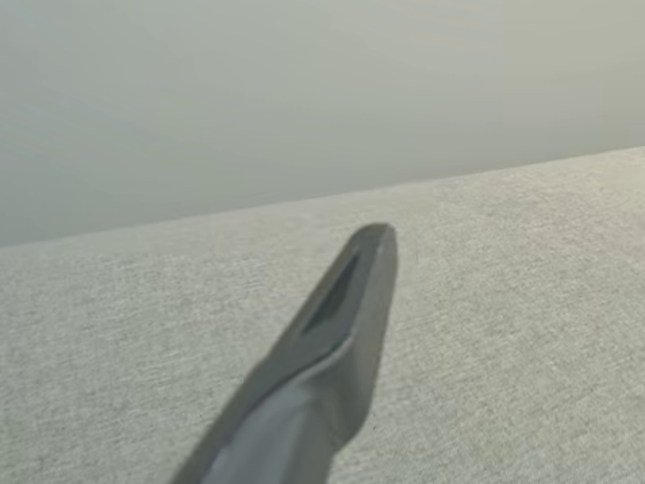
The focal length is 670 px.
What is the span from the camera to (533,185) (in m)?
0.391

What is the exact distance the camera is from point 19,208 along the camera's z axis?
55.1 centimetres

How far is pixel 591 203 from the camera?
14.44 inches

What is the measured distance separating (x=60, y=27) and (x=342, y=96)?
20.3 centimetres

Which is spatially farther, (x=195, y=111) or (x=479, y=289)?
(x=195, y=111)

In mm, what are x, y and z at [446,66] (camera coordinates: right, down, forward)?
(106, -155, 570)

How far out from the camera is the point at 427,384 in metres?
0.240

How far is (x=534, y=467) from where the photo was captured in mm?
207

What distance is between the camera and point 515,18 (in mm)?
559

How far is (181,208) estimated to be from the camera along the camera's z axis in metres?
0.582

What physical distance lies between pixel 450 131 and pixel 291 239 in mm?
320

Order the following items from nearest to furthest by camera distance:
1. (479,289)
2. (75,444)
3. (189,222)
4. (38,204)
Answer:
(75,444)
(479,289)
(189,222)
(38,204)

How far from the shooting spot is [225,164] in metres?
0.571

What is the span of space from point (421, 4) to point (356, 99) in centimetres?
9.6

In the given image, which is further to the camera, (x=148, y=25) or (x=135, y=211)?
(x=135, y=211)

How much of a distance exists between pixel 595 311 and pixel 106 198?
1.331 feet

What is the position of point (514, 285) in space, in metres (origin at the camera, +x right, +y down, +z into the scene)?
(0.085, 0.020, 0.292)

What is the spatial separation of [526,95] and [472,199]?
0.277 meters

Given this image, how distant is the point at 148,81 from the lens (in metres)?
0.521

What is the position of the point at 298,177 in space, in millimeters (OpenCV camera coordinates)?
(-20, -56, 594)

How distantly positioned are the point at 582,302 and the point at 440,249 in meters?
0.075

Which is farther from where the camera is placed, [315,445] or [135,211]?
[135,211]

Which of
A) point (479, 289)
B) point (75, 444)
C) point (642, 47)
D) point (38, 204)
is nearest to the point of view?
point (75, 444)
